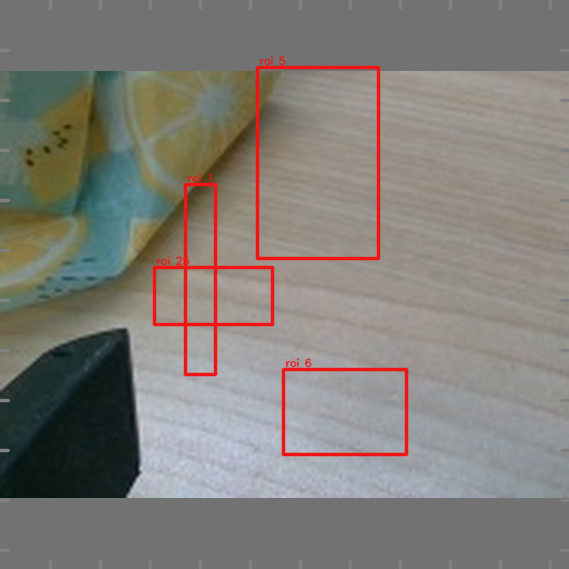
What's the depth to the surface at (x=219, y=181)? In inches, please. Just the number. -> 7.0
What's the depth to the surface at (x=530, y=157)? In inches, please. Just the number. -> 6.5
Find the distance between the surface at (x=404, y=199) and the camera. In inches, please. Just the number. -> 6.5
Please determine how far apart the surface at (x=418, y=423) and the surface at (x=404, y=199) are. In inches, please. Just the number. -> 2.3
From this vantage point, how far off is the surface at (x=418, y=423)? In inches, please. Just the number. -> 5.3
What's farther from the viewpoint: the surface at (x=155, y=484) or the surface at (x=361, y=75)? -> surface at (x=361, y=75)
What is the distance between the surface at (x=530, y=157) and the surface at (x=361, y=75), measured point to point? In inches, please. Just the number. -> 2.2
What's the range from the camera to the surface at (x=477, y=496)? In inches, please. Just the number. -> 4.9
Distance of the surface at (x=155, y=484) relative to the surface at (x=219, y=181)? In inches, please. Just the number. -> 3.2
